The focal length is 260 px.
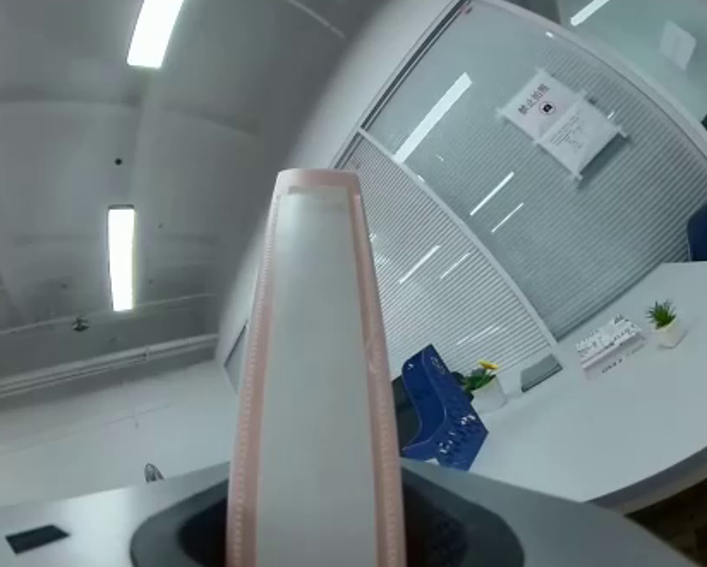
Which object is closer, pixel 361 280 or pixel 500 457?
pixel 361 280

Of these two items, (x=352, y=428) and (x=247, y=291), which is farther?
(x=247, y=291)

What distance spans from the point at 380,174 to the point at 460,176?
1.573 feet

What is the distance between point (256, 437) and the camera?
2.47 inches

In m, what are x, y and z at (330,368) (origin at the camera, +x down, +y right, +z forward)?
(0.027, -0.007, 0.080)

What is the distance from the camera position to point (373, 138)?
154.1 centimetres

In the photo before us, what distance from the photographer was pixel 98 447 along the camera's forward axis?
1659 mm

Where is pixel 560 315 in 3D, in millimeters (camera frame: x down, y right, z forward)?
(104, 903, 982)

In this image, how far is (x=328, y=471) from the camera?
60 millimetres

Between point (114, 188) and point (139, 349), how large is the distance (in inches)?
68.76

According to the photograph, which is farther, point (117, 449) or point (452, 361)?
point (117, 449)

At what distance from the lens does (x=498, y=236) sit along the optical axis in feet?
3.783

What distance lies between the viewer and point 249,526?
4.7 cm

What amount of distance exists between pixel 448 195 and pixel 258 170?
178.7 centimetres

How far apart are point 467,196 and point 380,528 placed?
1395mm

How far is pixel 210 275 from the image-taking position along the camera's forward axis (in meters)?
3.156

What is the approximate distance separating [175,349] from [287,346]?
11.546ft

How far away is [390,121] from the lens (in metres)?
1.469

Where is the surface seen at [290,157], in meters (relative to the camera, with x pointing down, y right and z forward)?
(-1.028, -0.481, 1.999)

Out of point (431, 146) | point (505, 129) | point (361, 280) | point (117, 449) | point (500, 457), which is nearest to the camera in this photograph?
point (361, 280)

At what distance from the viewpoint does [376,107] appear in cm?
149.5

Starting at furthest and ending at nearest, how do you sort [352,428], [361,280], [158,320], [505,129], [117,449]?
[158,320], [117,449], [505,129], [361,280], [352,428]

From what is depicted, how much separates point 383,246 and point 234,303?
1993mm
